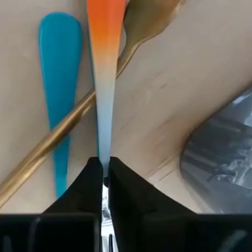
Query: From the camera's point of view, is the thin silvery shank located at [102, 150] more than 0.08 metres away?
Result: yes
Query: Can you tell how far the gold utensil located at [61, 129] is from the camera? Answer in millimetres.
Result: about 101 millimetres
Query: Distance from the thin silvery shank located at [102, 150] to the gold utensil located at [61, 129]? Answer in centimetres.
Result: about 2.2 centimetres
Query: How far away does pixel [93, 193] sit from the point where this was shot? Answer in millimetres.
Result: about 69 millimetres
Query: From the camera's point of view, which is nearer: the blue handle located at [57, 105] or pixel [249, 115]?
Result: the blue handle located at [57, 105]
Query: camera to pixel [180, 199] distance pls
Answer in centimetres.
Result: about 14.4 centimetres
